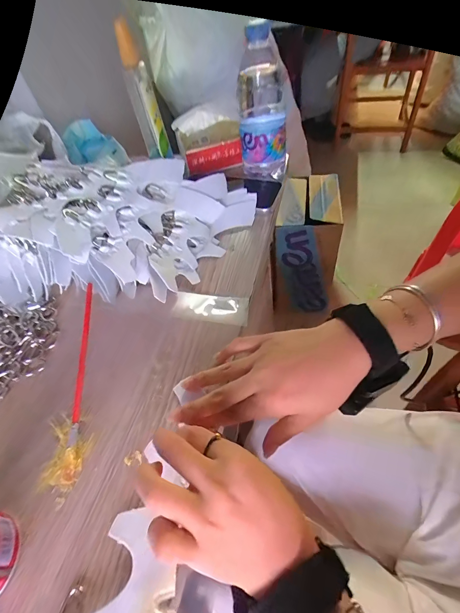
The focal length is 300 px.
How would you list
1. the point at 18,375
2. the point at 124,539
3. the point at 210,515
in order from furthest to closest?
the point at 18,375 > the point at 124,539 > the point at 210,515

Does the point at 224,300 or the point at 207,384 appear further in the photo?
the point at 224,300

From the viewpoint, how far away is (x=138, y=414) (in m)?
0.281

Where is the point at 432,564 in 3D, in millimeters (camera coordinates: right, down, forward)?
(213, 271, 318)

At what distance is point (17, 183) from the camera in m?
0.401

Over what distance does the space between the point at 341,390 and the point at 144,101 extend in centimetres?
45.6

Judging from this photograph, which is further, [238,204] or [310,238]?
[310,238]

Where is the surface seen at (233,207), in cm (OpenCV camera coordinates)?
(0.5, -14.6, 44.5)

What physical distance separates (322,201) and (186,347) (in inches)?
26.34

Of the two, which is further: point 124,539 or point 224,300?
point 224,300

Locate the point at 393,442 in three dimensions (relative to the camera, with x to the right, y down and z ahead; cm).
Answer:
(20.1, 16.7, 37.0)

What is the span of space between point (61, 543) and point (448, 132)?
1.599m

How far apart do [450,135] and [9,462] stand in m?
1.606

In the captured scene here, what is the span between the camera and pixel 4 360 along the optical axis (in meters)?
0.337

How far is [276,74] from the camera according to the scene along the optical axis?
397mm

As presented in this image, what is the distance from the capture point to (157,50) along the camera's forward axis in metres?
0.927

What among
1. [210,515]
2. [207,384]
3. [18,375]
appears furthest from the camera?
[18,375]

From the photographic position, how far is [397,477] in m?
0.360

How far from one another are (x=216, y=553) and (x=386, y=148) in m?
1.534

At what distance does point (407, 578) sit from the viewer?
33.2 cm

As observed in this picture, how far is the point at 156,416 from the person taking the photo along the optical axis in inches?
11.03

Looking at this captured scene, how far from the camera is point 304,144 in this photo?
97.5 centimetres

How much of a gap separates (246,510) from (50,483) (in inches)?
6.94
